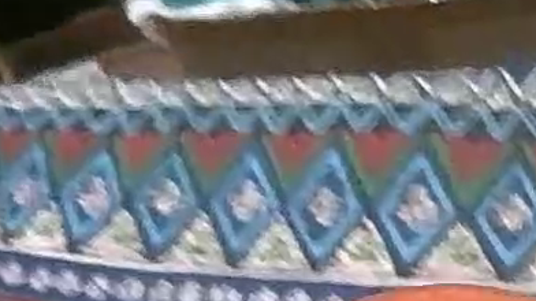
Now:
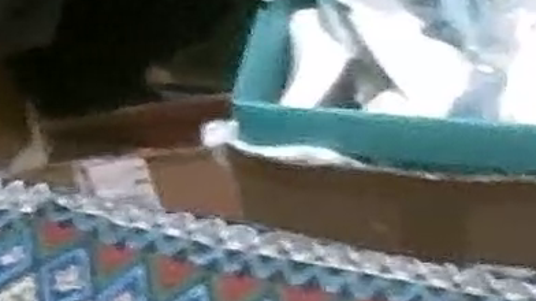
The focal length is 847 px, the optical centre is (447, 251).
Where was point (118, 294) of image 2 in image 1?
[18, 182]
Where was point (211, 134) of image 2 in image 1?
[134, 9]
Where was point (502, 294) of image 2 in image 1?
[438, 98]
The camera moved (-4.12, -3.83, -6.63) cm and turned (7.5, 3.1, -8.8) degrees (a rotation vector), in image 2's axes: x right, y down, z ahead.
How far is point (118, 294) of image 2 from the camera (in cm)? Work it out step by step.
In image 1: (18, 182)
Lens distortion: too large to triangulate
Depth ≈ 40.3 cm
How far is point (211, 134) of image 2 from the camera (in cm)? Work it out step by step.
In image 1: (134, 9)
Lens distortion: too large to triangulate
Depth ≈ 58.4 cm
